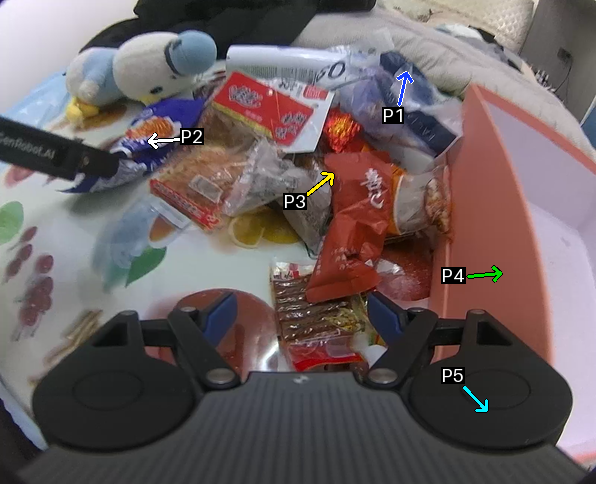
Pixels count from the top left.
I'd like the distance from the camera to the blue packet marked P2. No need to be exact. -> 25 centimetres
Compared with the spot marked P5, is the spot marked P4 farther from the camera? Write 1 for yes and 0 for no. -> 1
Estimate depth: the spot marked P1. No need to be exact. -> 26 centimetres
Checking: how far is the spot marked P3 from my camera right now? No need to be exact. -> 23 centimetres
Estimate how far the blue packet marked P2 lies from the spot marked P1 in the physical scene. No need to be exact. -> 29 centimetres
